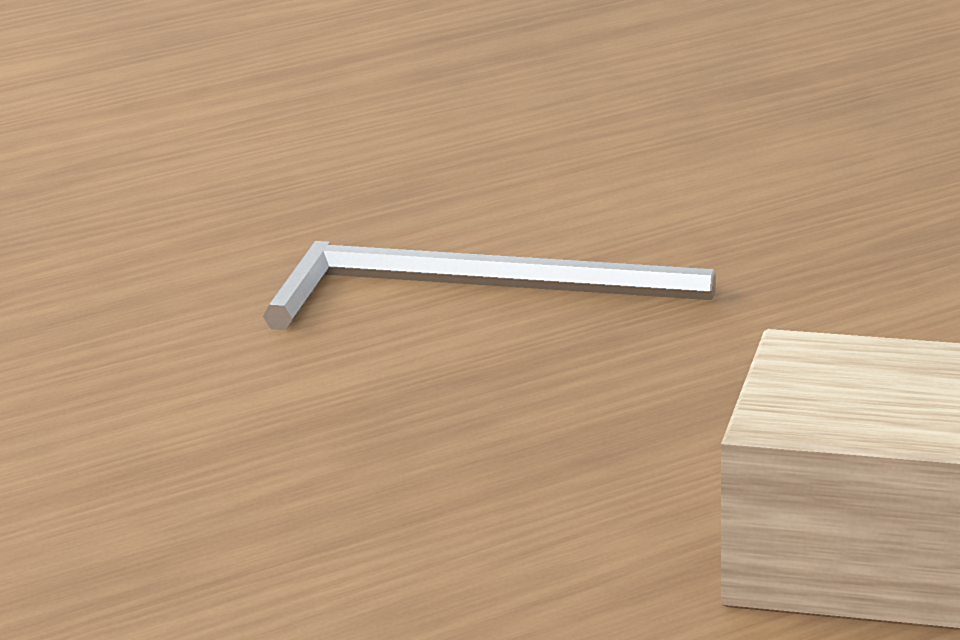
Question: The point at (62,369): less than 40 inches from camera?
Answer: yes

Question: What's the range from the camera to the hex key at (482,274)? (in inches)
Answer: 23.4

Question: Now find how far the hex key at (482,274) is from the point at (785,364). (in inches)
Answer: 4.8

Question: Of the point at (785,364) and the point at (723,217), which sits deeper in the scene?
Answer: point at (723,217)

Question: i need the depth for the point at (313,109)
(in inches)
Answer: 27.4

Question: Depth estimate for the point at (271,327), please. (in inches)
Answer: 22.9

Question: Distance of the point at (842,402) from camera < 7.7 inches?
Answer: no

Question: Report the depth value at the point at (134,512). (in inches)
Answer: 20.2

